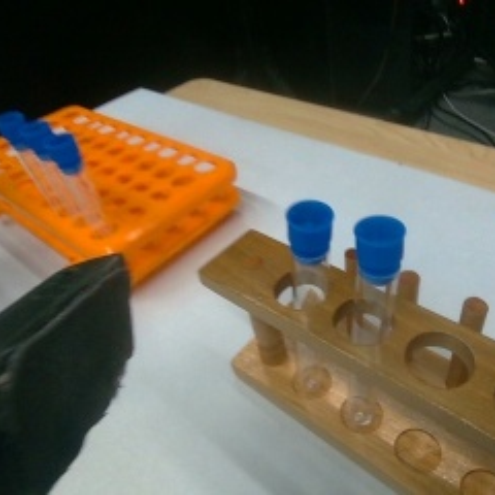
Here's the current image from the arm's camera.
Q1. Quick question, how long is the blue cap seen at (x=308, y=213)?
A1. Estimated 21 mm.

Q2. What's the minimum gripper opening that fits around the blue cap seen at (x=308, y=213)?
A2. I'd estimate 14 mm.

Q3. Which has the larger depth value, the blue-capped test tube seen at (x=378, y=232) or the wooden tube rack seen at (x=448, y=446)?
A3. I think the wooden tube rack.

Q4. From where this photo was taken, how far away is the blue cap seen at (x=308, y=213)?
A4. The blue cap seen at (x=308, y=213) sits about 155 mm away.

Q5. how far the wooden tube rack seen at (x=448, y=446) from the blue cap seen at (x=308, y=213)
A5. That's roughly 125 mm.

